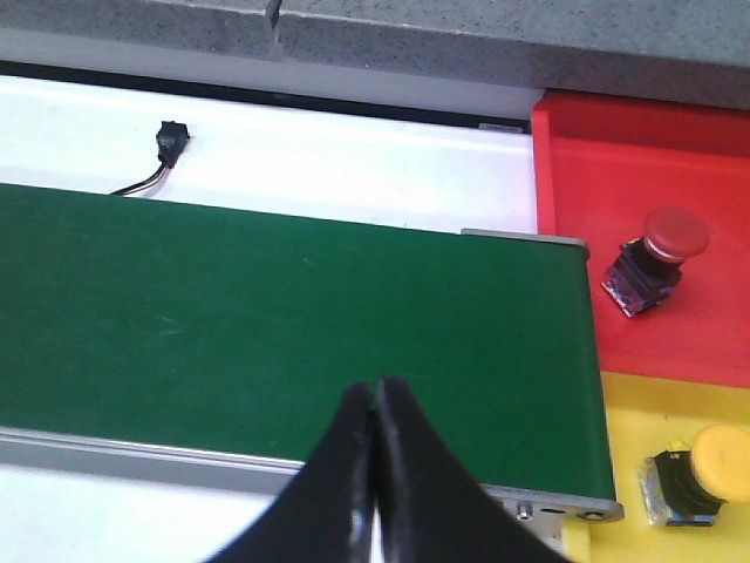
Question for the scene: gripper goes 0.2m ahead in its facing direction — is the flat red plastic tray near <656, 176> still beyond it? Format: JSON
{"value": true}
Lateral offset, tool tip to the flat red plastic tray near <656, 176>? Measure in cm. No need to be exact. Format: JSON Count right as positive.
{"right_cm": 23}
